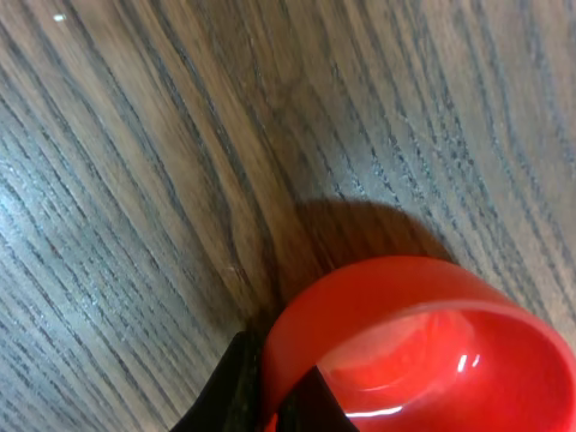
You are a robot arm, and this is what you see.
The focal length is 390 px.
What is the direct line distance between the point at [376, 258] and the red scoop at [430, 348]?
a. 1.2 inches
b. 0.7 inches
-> a
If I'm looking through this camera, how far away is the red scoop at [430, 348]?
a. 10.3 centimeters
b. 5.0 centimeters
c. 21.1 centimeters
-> a
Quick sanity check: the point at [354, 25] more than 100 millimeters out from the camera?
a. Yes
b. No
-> b
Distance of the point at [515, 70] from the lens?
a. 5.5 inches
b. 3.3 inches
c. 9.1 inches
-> b
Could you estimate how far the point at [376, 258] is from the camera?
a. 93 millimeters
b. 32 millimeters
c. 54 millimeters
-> a
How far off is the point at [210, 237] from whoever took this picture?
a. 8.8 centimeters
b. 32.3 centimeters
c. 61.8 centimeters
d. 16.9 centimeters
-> a
